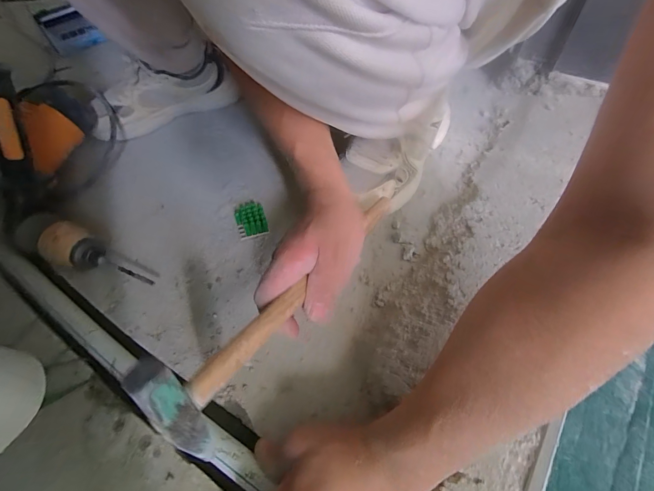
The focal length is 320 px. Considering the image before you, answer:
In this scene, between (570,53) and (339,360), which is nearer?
(339,360)

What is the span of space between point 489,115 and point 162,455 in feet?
2.185

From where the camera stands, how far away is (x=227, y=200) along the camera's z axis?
0.492 m

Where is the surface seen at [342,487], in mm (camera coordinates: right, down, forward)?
(11, 171, 230)

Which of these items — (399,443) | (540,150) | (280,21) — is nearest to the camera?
(280,21)

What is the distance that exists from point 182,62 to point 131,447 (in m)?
0.531

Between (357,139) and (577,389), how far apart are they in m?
0.355

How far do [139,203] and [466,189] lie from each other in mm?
490

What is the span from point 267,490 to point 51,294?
0.366m

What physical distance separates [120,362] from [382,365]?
0.920 ft

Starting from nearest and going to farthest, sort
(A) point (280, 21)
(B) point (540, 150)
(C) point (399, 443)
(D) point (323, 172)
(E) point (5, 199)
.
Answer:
(A) point (280, 21)
(C) point (399, 443)
(D) point (323, 172)
(E) point (5, 199)
(B) point (540, 150)

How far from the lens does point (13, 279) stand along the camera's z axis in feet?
1.424

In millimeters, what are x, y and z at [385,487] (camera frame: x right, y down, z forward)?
(42, 174, 234)

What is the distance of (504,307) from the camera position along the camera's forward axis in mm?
206

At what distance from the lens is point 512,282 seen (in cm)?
21.1

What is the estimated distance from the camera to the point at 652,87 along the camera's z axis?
0.139 meters

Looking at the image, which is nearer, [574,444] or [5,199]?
[574,444]

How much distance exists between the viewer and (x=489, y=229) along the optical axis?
15.77 inches

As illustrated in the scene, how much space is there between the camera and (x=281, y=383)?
346 millimetres

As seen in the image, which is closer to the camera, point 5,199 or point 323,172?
point 323,172

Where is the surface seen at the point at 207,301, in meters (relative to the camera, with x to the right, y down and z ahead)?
(-0.147, 0.068, 0.399)

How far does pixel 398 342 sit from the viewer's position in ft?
1.090

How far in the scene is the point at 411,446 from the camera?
0.226m
